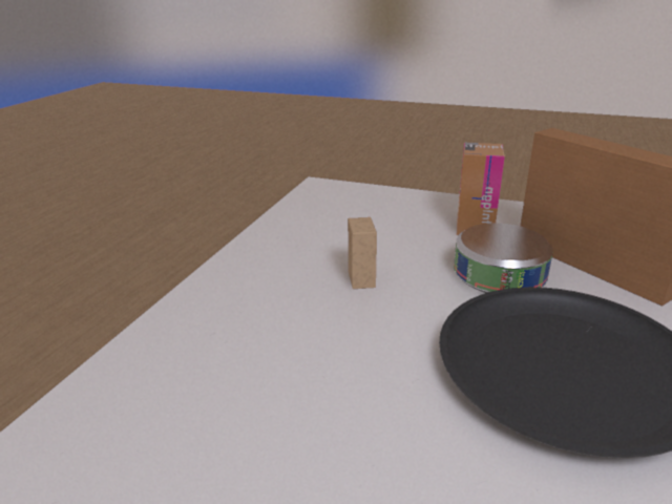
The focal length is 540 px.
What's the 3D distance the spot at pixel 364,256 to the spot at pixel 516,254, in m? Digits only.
0.130
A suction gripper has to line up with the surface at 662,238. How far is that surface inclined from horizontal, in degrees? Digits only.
90
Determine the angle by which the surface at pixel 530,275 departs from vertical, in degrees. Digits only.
0
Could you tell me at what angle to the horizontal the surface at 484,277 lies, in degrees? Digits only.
90
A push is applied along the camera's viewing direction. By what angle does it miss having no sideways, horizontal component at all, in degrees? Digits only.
62
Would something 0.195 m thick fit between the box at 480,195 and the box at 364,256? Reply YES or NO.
NO
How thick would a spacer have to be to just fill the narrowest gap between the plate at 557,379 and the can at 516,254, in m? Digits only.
0.006
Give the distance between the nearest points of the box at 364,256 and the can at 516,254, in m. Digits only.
0.076
